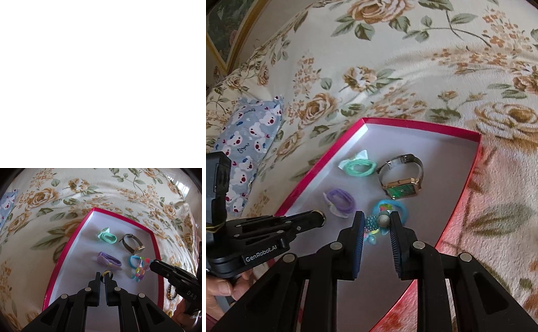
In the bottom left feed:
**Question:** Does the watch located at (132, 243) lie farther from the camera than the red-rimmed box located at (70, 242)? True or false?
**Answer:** true

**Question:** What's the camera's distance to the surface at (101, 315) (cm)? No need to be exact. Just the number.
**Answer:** 11

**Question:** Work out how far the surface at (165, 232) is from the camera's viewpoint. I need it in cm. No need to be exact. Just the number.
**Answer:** 28

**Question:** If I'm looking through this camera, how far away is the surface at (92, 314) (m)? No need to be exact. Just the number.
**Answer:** 0.11

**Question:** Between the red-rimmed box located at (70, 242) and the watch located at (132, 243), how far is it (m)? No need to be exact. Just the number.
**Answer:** 0.15

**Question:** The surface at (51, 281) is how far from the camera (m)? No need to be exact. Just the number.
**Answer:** 0.09

